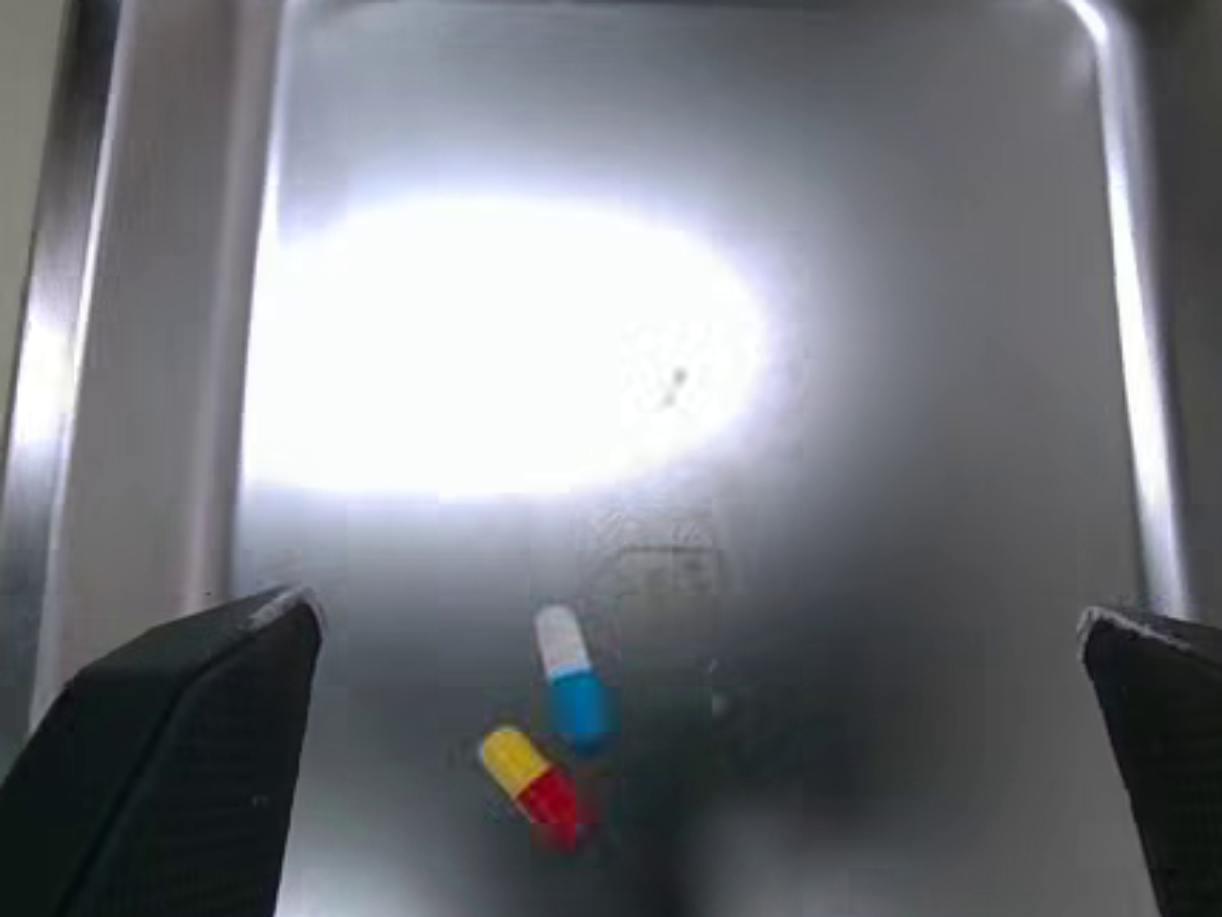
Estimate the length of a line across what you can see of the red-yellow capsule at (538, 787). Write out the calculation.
Real size: about 2.2 cm
Edge pixels: (491, 732), (580, 836)
Size in pixels = sqrt((580 - 491)^2 + (836 - 732)^2) = 137 px
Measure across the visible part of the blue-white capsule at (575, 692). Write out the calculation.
Real size: about 2.5 cm
Edge pixels: (558, 605), (588, 753)
Size in pixels = sqrt((588 - 558)^2 + (753 - 605)^2) = 151 px
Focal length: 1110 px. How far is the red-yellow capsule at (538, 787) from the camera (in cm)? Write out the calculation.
Distance from the camera = focal length * real size / size in pixels = 1110 * 2.2 / 137 = 17.8 cm
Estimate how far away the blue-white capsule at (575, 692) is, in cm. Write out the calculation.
Distance from the camera = focal length * real size / size in pixels = 1110 * 2.5 / 151 = 18.4 cm
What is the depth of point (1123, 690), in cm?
9.5
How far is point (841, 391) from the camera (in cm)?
19.4
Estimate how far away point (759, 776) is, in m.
0.18
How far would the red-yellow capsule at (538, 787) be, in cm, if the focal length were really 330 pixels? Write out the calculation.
Distance from the camera = focal length * real size / size in pixels = 330 * 2.2 / 137 = 5.3 cm
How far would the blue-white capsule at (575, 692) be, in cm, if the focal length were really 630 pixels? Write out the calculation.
Distance from the camera = focal length * real size / size in pixels = 630 * 2.5 / 151 = 10.4 cm
